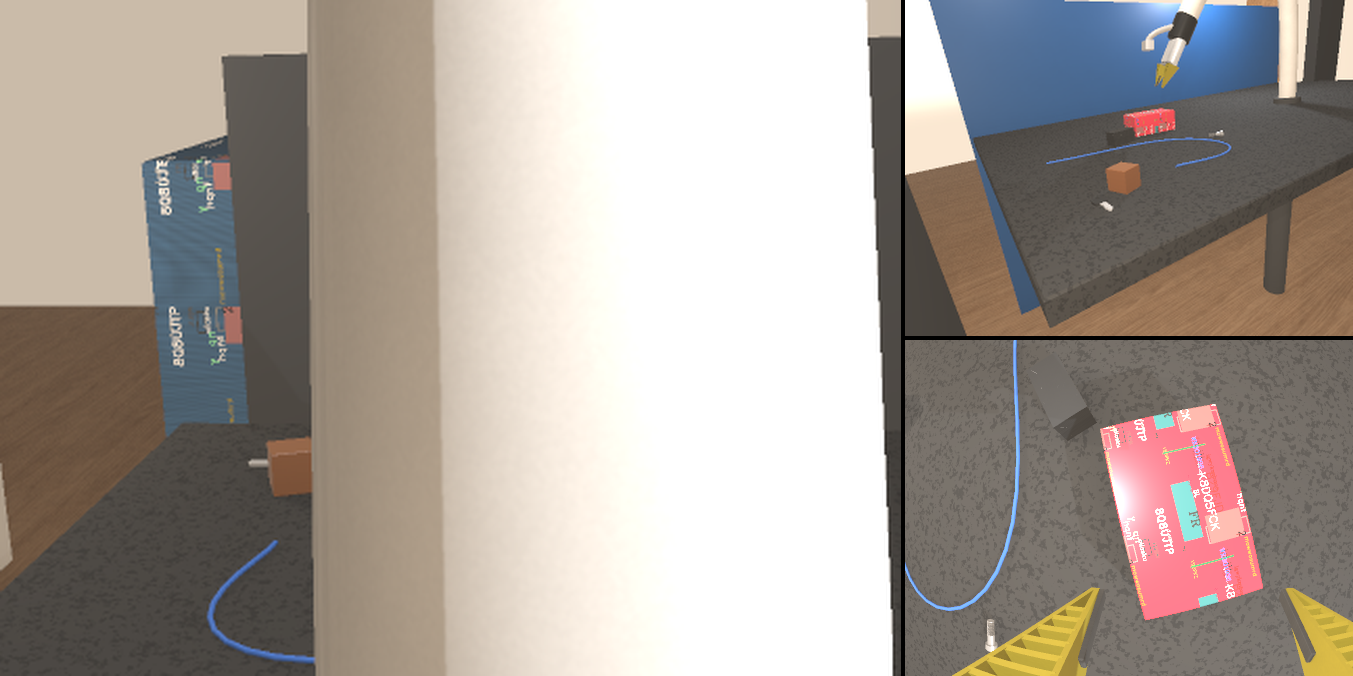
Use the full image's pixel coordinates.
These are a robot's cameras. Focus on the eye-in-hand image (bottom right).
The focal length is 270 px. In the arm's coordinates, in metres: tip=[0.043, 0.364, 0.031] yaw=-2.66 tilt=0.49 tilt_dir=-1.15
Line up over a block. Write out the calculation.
Block: at (1060, 397)
Where the gripper would land: (1181, 567)
Offset right in the picture ≈ -0.092 m
Offset up in the picture ≈ 0.119 m
Picture right, in the arm's axes = (cos(yaw), sin(yaw)) = (cos(-2.66), sin(-2.66)) = (-0.886, -0.463)
Picture up, in the arm's axes = (-sin(yaw), cos(yaw)) = (0.463, -0.886)
Move = offset right × picture right + offset up × picture up = -0.092 × (-0.886, -0.463) + 0.119 × (0.463, -0.886) = (0.137, -0.063) m
Target = tip + move = (0.043, 0.364) + (0.137, -0.063) = (0.180, 0.301) m
Length of the move = √(0.137² + (-0.063)²) = 0.151 m
Lined up before moving (within 0.02 m)? 0.151 ≥ 0.02, so no
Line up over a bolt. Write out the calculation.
Bolt: at (991, 636)
Where the gripper would land: (1181, 567)
Offset right in the picture ≈ -0.168 m
Offset up in the picture ≈ -0.086 m
Picture right, in the arm's axes = (cos(yaw), sin(yaw)) = (cos(-2.66), sin(-2.66)) = (-0.886, -0.463)
Picture up, in the arm's axes = (-sin(yaw), cos(yaw)) = (0.463, -0.886)
Move = offset right × picture right + offset up × picture up = -0.168 × (-0.886, -0.463) + (-0.086) × (0.463, -0.886) = (0.109, 0.154) m
Target = tip + move = (0.043, 0.364) + (0.109, 0.154) = (0.152, 0.518) m
Length of the move = √(0.109² + 0.154²) = 0.189 m
Lined up before moving (within 0.02 m)? 0.189 ≥ 0.02, so no
